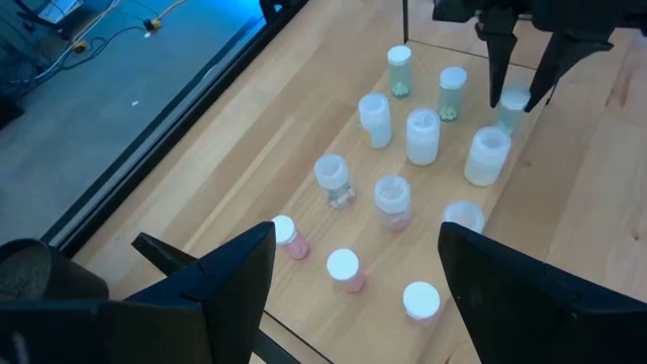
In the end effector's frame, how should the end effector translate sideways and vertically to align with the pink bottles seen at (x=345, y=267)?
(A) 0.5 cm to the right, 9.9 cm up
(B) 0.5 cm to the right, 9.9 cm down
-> (B) 0.5 cm to the right, 9.9 cm down
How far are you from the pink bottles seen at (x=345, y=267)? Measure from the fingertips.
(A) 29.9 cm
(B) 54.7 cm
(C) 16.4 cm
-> (C) 16.4 cm
